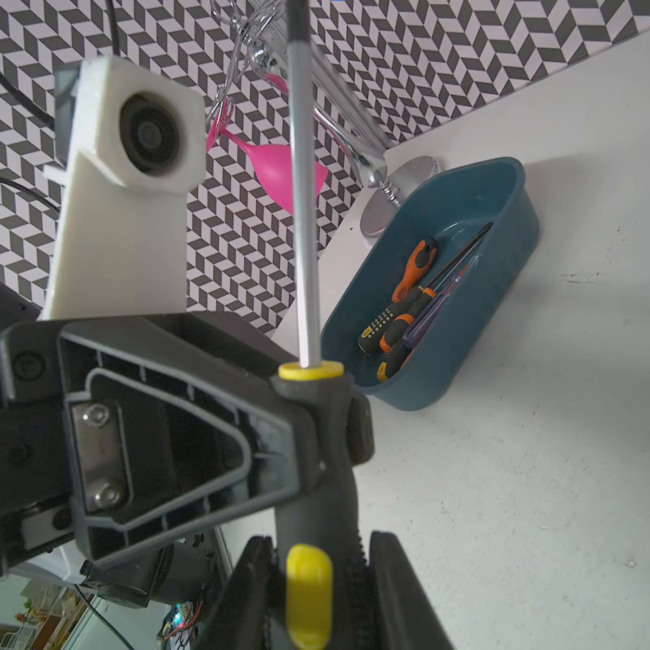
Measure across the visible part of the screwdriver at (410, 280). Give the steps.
Physical span ≈ 14.5 cm
Endpoints: (365, 353), (435, 241)
Span in pixels = sqrt((435 - 365)^2 + (353 - 241)^2) = 132 px
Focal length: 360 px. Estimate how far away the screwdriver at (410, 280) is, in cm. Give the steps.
Distance from the camera = focal length * physical span / span in pixels = 360 * 14.5 / 132 = 39.5 cm
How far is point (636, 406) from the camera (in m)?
0.213
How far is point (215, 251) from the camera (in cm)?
63.1
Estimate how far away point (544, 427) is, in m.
0.245
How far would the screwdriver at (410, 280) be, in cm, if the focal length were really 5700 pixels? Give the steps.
Distance from the camera = focal length * physical span / span in pixels = 5700 * 14.5 / 132 = 626.1 cm
